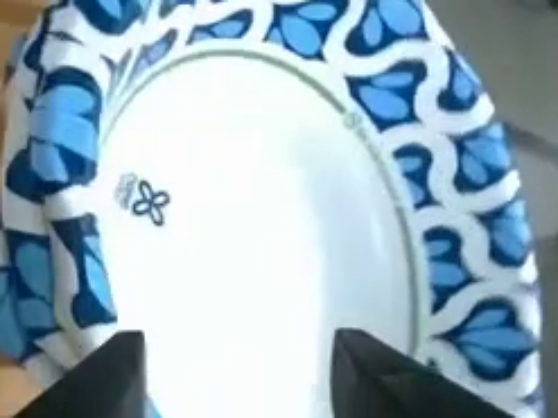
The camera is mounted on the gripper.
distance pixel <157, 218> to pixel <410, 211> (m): 0.097
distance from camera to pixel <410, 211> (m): 0.255
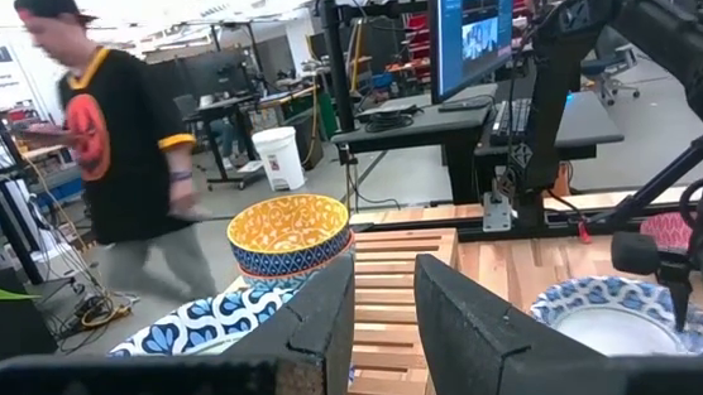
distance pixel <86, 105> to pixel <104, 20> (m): 4.365
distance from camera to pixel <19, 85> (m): 4.284
